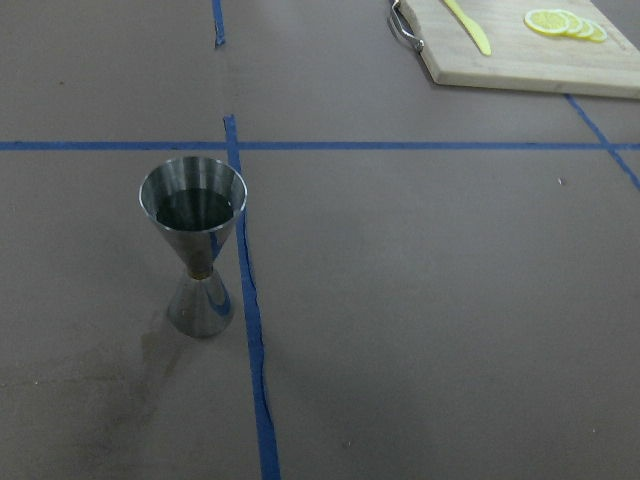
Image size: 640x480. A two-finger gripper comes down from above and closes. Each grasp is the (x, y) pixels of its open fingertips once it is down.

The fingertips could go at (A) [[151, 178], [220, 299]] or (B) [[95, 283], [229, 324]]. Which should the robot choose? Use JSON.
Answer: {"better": "A", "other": "misses"}

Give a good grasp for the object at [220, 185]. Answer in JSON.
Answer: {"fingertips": [[122, 234], [265, 226]]}

